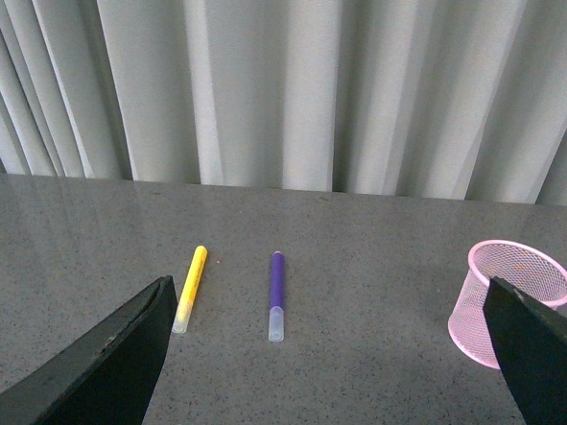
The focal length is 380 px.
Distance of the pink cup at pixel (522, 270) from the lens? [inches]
15.0 in.
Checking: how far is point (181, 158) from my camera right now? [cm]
69.1 cm.
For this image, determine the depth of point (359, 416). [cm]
32.7 cm.
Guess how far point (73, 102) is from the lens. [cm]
59.6 cm.
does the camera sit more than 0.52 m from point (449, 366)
No.
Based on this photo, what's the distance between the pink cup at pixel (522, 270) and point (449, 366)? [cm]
12.3 cm.
